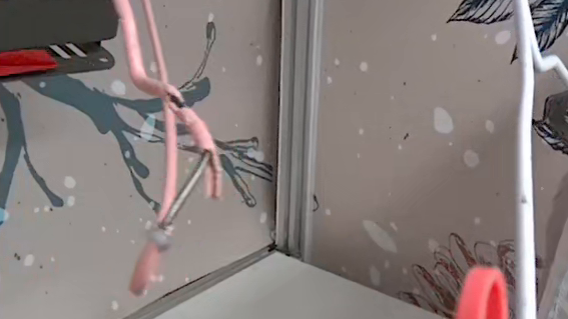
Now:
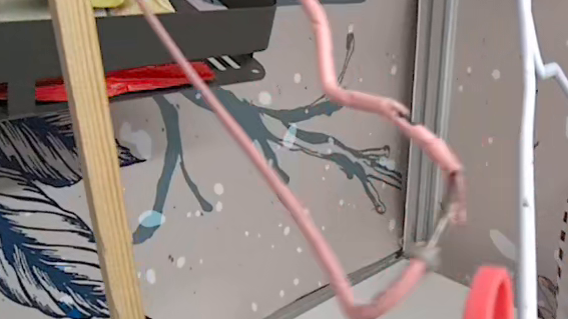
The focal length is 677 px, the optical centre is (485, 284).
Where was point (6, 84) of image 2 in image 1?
out of view
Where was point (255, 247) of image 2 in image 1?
[114, 243]
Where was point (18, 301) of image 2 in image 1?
out of view
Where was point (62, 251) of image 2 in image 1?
out of view
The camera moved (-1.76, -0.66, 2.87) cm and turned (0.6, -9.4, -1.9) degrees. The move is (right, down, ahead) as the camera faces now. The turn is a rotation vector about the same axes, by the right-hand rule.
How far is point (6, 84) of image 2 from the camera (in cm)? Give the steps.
In image 1: out of view, so can't triangulate
Depth ~ 39.7 cm
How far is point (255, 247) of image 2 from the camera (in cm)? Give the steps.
In image 1: (114, 243)
Lens distortion: small
With the camera's turn undone = (114, 243) rotated by (-0.6, 9.4, 1.9) degrees = (249, 243)
Shift in x = 249 - 255 = -6 px, too small to triangulate
Depth ~ 84.6 cm
